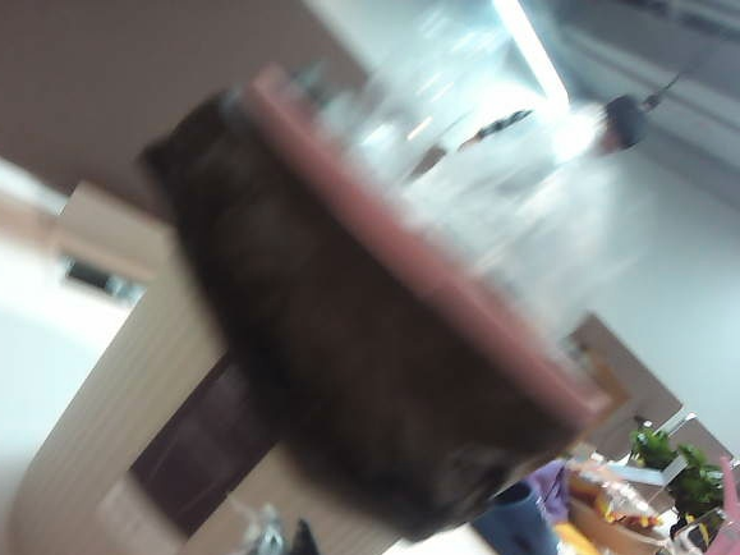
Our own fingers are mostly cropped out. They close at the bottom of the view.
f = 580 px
Relative to my fingertips, how far to the side is the dark label strip at (x=202, y=448)? No need to be exact. Spell it out.
left: six centimetres
In this picture, the trash can at (x=87, y=459) is left of the gripper or right?
left
